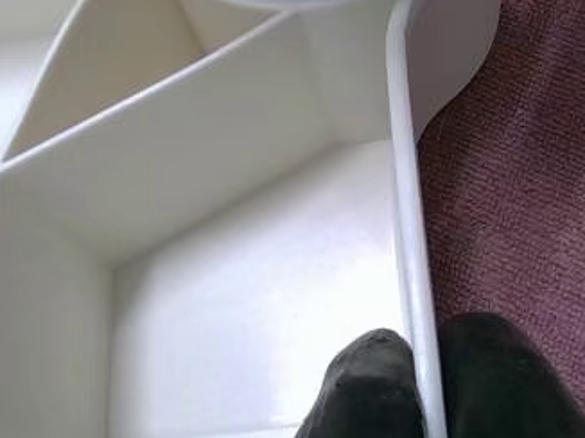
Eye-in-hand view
[INFO] lens-to-spot at (x=436, y=149) distance: 14.5 cm
[INFO] lens-to-spot at (x=142, y=374) distance: 13.6 cm
[INFO] the spot at (x=137, y=228) depth value: 14.3 cm
[INFO] d(the spot at (x=523, y=162), the spot at (x=88, y=38)): 8.4 cm
[INFO] 3D distance between the spot at (x=115, y=318) and the spot at (x=137, y=228): 1.8 cm
[INFO] the spot at (x=88, y=38) distance to camera: 14.1 cm
[INFO] depth of the spot at (x=523, y=162): 13.9 cm
